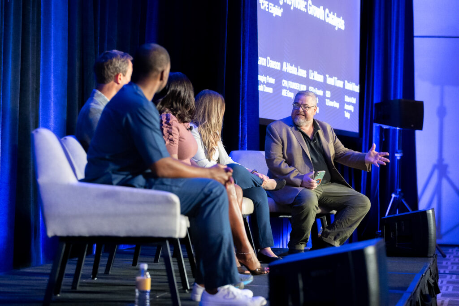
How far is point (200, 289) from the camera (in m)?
4.191
